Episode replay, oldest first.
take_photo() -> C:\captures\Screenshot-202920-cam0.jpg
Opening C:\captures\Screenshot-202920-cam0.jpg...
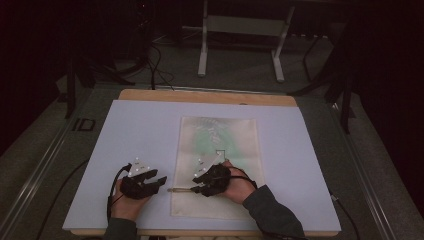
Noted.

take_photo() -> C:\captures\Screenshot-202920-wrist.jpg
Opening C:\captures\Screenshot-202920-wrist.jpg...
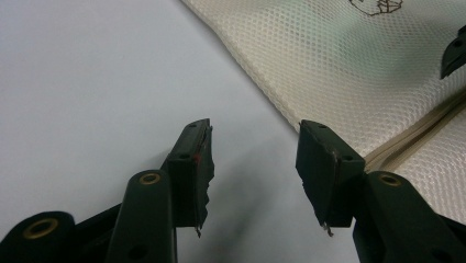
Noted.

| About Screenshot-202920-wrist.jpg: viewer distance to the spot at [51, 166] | 4.7 inches |
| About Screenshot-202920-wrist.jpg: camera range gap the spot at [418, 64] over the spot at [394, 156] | 1.4 inches |
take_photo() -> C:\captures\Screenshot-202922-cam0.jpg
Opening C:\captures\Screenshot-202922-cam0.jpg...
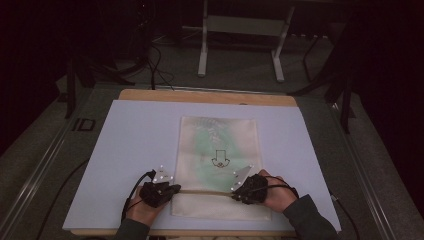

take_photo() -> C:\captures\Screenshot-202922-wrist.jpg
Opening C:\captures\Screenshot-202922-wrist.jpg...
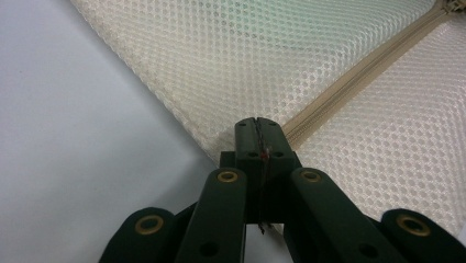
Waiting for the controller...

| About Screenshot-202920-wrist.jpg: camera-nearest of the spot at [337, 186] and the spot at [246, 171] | The spot at [337, 186] |
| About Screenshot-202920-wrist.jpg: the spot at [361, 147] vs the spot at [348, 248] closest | The spot at [348, 248] |
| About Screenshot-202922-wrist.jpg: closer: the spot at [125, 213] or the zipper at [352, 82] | The spot at [125, 213] |
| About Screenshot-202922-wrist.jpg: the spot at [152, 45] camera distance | 5.1 inches |
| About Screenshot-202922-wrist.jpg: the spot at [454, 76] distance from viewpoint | 5.7 inches |
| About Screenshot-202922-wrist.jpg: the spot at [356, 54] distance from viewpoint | 5.3 inches |
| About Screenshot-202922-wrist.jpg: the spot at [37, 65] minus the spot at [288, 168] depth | 1.9 inches |
